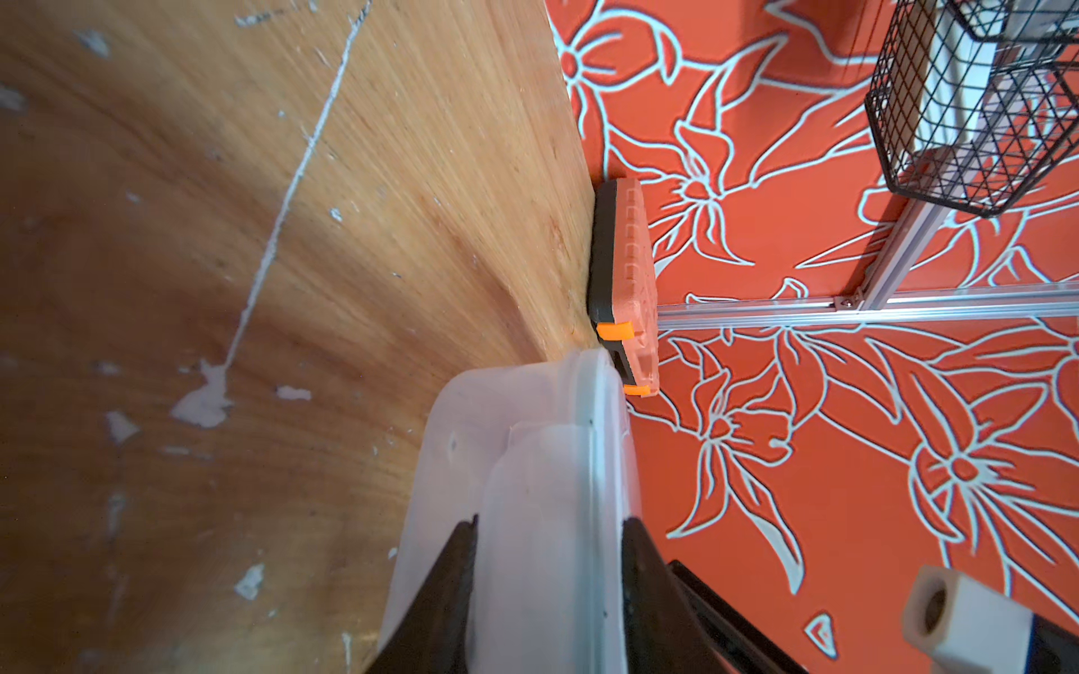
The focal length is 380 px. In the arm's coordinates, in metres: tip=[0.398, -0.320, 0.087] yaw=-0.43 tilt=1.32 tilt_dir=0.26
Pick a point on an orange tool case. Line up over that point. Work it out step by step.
Orange tool case: pixel (624, 268)
Going straight down, the gripper lands at: (338, 517)
Offset right in the image ≈ 0.300 m
Offset up in the image ≈ 0.169 m
Image right, in the arm's axes = (cos(yaw), sin(yaw)) = (cos(-0.43), sin(-0.43)) = (0.909, -0.417)
Image up, in the arm's axes = (-sin(yaw), cos(yaw)) = (0.417, 0.909)
Move = offset right × image right + offset up × image up = 0.300 × (0.909, -0.417) + 0.169 × (0.417, 0.909) = (0.343, 0.029) m
Target = tip + move = (0.398, -0.320) + (0.343, 0.029) = (0.741, -0.291) m
Length of the move = √(0.343² + 0.029²) = 0.344 m
Already lined up (within 0.02 m)? 0.344 ≥ 0.02, so no
